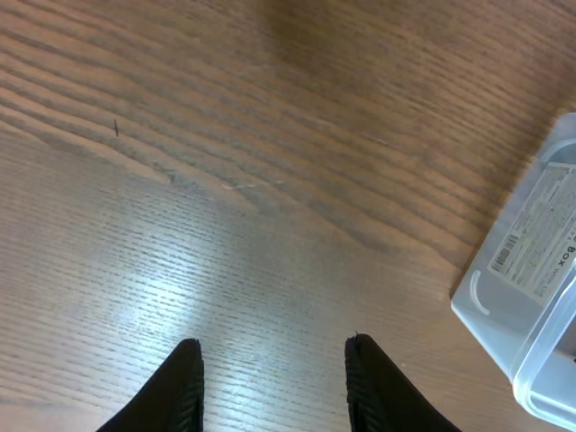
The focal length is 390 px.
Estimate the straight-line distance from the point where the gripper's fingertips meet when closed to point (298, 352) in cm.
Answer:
21.0

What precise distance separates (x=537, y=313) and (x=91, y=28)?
0.299 metres

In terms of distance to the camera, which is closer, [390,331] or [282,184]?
[282,184]

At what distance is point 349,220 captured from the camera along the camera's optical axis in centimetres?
27.3

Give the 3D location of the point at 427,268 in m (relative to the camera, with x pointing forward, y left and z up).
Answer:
(0.288, -0.104, -0.039)

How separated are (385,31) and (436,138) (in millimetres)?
78

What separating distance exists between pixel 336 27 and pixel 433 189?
127mm

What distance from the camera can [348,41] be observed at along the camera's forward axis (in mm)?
245

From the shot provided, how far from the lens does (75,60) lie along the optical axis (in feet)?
0.760

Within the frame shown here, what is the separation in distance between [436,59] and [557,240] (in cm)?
13.4

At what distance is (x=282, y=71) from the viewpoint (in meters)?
0.245

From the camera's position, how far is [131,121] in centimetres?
24.3

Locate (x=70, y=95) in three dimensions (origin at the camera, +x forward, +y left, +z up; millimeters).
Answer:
(236, 131, 73)

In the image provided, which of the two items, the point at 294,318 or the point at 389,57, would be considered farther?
the point at 294,318

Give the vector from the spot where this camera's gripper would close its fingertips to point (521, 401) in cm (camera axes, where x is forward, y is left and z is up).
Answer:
(10.5, -12.2, -6.3)

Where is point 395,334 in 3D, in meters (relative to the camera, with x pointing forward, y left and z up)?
(0.299, -0.083, -0.091)

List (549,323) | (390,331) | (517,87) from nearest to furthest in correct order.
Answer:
1. (549,323)
2. (517,87)
3. (390,331)

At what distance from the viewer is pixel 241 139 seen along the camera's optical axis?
25.3cm

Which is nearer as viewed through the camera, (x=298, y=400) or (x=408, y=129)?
(x=408, y=129)

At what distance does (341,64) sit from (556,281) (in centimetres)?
17.7

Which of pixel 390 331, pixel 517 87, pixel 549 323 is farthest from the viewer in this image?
pixel 390 331

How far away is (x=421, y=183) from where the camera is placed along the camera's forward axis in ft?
0.893

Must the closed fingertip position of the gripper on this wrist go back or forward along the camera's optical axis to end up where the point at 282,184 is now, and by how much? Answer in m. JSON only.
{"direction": "forward", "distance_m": 0.167}

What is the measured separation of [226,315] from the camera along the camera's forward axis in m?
0.280

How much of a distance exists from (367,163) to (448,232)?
0.081 metres

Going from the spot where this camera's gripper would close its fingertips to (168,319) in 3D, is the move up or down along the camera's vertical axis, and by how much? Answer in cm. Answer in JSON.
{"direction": "down", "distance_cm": 3.9}

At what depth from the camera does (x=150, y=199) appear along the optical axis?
256 mm
